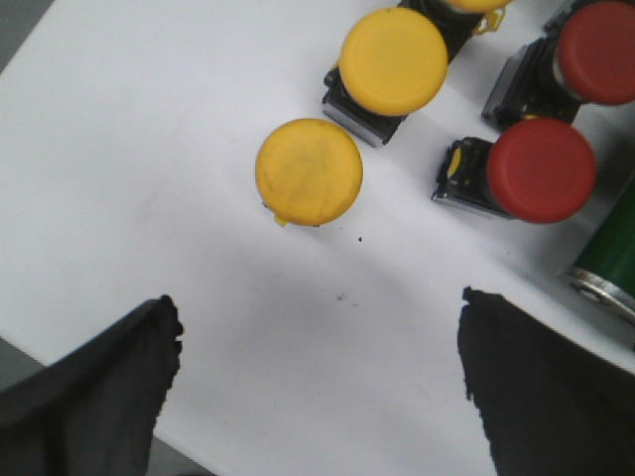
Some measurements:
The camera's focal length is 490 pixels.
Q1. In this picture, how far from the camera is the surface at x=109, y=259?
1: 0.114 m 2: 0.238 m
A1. 2

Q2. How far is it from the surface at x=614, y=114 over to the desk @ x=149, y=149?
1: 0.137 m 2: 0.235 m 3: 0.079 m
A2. 2

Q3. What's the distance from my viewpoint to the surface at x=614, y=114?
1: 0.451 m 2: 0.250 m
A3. 2

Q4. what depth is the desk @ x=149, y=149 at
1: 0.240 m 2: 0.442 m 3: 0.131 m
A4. 1

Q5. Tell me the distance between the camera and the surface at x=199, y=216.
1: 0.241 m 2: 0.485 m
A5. 1

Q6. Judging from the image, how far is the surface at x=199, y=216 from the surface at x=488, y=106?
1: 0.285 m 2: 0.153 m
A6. 2

